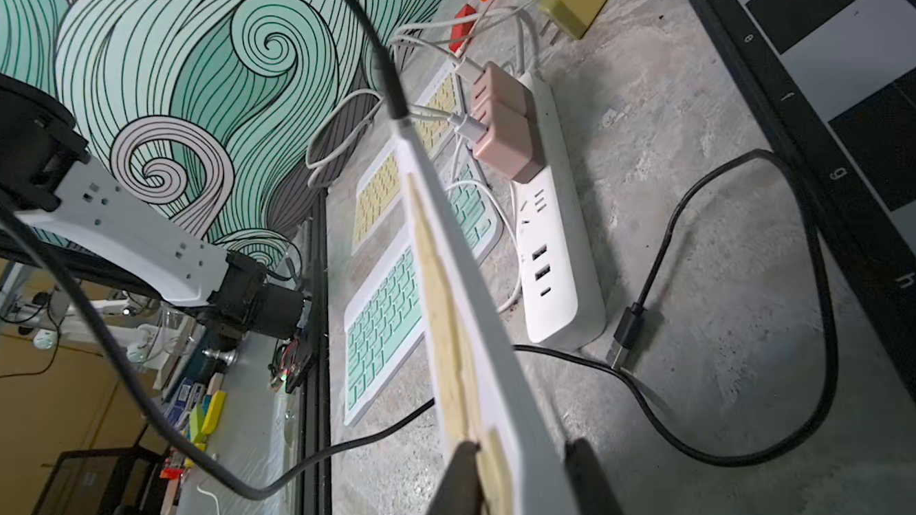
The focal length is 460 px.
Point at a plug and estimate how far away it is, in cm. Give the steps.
Position in the image: (630, 324)
Edge pixels: (611, 366), (640, 304)
Span in pixels = sqrt((640 - 611)**2 + (366 - 304)**2) = 68 px
Physical span ~ 3.5 cm
Depth = focal length * physical span / span in pixels = 460 * 3.5 / 68 = 23.7 cm
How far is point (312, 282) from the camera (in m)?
0.670
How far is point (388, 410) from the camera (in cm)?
40.5
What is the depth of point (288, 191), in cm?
86.3
